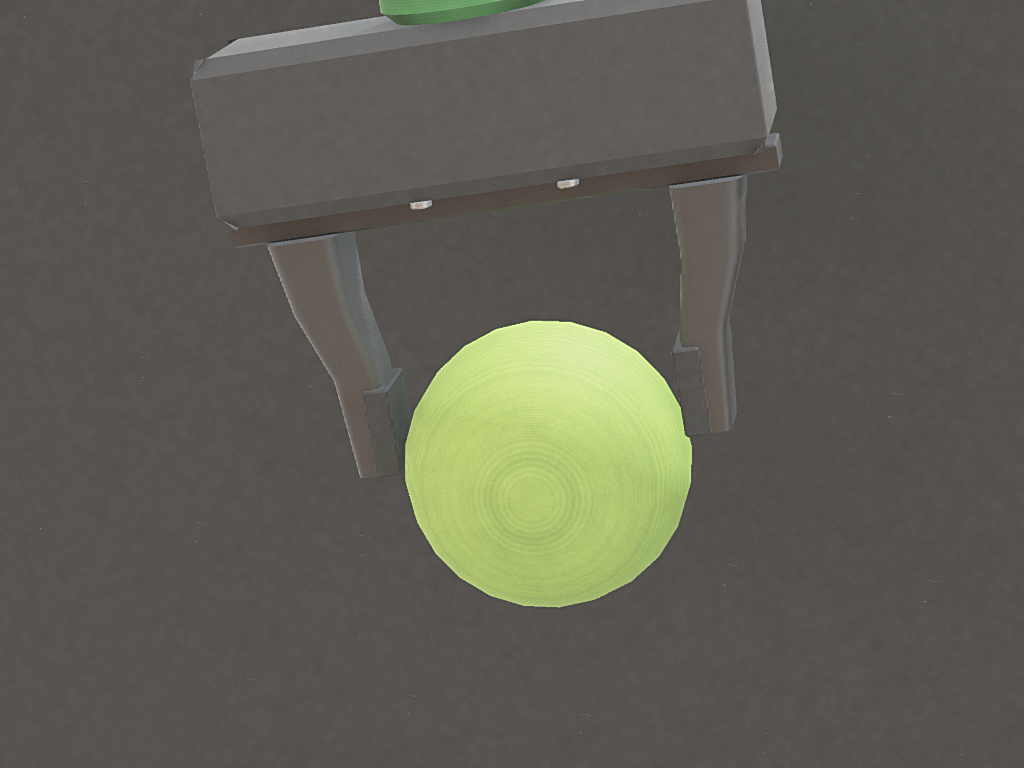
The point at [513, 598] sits 709 millimetres from the camera.
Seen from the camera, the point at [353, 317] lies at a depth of 711 millimetres.
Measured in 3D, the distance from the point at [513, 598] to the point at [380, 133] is 112 millimetres.
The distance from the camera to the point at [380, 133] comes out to 688 millimetres.
